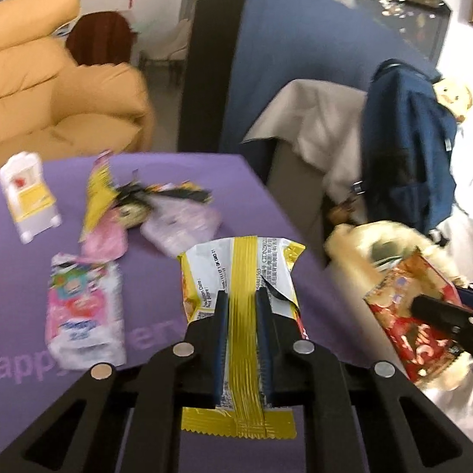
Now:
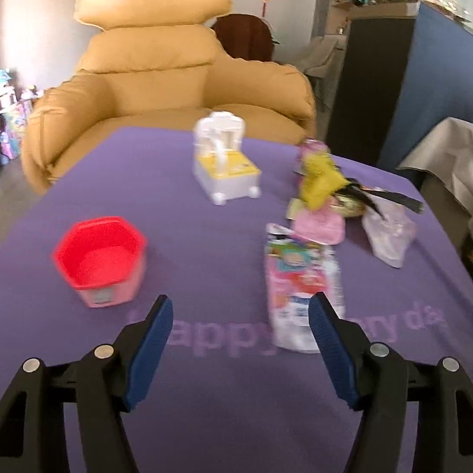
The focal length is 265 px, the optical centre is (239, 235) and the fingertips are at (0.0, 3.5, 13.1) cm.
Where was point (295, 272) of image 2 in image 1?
[71, 299]
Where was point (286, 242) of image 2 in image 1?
[70, 269]
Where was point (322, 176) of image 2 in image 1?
[95, 195]
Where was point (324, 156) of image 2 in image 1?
[103, 171]
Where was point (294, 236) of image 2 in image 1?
[77, 261]
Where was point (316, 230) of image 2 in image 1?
[100, 248]
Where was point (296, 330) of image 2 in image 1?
[72, 353]
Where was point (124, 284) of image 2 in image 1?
out of view
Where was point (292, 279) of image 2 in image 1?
[68, 306]
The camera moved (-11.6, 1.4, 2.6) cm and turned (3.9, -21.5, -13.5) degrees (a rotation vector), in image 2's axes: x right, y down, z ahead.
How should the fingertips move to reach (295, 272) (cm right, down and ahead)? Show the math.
Same point in image 1: (71, 299)
Lens distortion: too large to triangulate
Depth by eye ≈ 19.5 cm
Right of the camera = (x - centre x) * depth / focal length = (295 - 239) * 19.5 / 265 = 4.1 cm
Down from the camera = (y - centre y) * depth / focal length = (272 - 235) * 19.5 / 265 = 2.7 cm
Offset = (right, down, depth) - fingertips = (4.1, 2.7, 19.5) - (0.0, 3.5, 13.1) = (4.1, -0.8, 6.4) cm
Between the fingers? no
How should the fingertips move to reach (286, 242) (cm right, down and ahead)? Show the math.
Same point in image 1: (70, 269)
Lens distortion: too large to triangulate
Depth by eye ≈ 21.9 cm
Right of the camera = (x - centre x) * depth / focal length = (286 - 239) * 21.9 / 265 = 3.9 cm
Down from the camera = (y - centre y) * depth / focal length = (242 - 235) * 21.9 / 265 = 0.6 cm
Offset = (right, down, depth) - fingertips = (3.9, 0.6, 21.9) - (0.0, 3.5, 13.1) = (3.9, -2.9, 8.8) cm
Between the fingers? no
